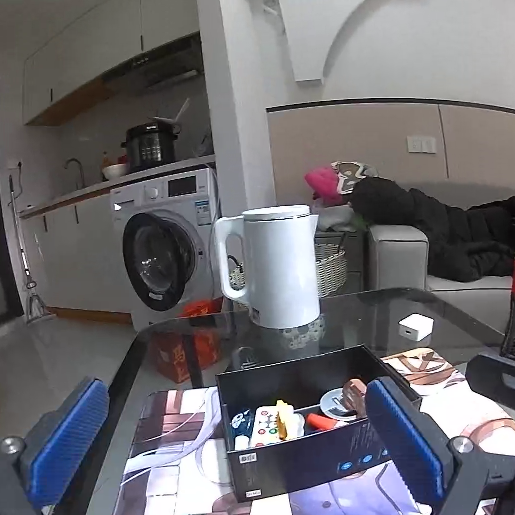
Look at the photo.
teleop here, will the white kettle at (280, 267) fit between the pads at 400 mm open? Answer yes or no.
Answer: yes
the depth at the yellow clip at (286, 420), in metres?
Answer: Somewhere near 0.297 m.
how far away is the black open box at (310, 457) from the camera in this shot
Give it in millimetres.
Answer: The depth is 223 mm.
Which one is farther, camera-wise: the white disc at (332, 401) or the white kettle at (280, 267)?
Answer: The white kettle is further away.
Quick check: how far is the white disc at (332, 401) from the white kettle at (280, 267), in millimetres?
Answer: approx 288 mm
